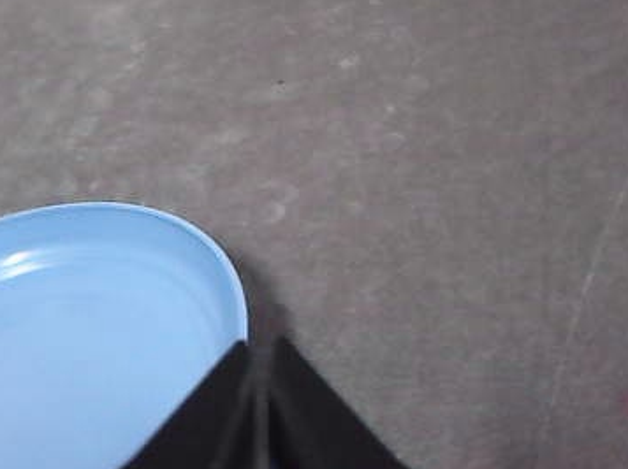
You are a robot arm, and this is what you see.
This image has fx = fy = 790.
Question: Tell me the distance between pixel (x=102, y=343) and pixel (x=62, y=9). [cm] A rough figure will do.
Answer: 42 centimeters

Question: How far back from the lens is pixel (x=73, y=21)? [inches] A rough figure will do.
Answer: 24 inches

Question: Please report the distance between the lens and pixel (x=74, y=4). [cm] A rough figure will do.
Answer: 64 centimeters

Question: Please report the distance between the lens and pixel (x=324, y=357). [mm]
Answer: 283 millimeters

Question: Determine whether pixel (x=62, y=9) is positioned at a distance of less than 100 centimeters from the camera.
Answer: Yes

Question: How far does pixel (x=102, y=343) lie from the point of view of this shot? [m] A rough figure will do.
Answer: 0.30 meters

